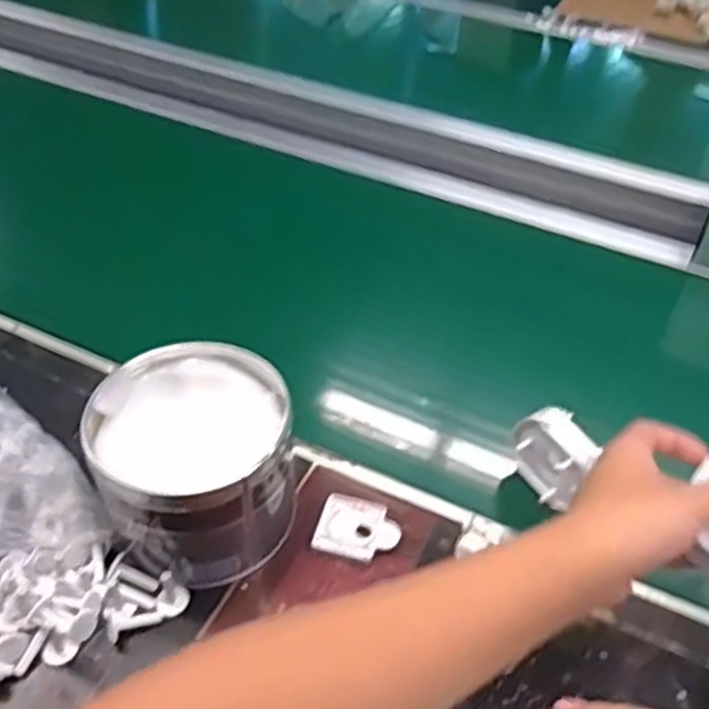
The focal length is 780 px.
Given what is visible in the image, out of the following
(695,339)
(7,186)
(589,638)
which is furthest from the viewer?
(7,186)

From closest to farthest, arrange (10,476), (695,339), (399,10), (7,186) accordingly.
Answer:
(10,476)
(695,339)
(399,10)
(7,186)

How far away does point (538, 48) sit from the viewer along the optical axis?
5.210 feet

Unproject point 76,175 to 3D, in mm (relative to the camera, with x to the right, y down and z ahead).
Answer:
(-626, -404, 1771)

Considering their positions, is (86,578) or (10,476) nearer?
(86,578)

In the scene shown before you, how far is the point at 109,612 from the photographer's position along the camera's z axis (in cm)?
49.1

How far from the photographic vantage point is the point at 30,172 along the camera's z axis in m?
1.776

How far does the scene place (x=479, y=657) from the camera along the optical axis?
35.0 centimetres

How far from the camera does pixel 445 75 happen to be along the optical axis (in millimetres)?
1662

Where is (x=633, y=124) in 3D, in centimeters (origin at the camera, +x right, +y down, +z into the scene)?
(60.9, -50.1, 171.0)

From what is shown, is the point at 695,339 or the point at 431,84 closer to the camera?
the point at 695,339

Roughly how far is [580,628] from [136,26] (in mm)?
2207

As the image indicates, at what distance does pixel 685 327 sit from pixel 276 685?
0.704m

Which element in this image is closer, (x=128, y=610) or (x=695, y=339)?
(x=128, y=610)

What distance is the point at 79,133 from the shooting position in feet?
5.587

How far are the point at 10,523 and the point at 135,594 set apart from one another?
10.9cm

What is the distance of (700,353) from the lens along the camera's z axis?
2.882 feet

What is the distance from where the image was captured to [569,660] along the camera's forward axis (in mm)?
482

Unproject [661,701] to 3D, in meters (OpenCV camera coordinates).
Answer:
(0.185, 0.209, 0.466)

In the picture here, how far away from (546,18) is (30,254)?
4.198ft

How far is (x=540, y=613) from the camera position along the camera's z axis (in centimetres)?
36.6

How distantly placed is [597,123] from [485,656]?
5.180 ft

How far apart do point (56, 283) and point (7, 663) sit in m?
1.494
